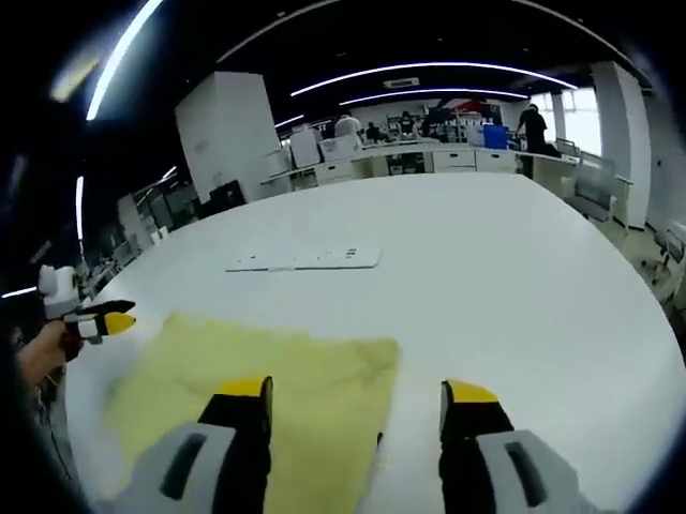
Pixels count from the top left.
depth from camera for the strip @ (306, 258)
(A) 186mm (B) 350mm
(B) 350mm
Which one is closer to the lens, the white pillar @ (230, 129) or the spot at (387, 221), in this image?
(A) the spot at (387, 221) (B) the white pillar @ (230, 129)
(A) the spot at (387, 221)
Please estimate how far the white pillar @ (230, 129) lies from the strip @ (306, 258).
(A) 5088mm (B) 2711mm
(B) 2711mm
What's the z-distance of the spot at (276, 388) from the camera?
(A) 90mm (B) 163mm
(B) 163mm
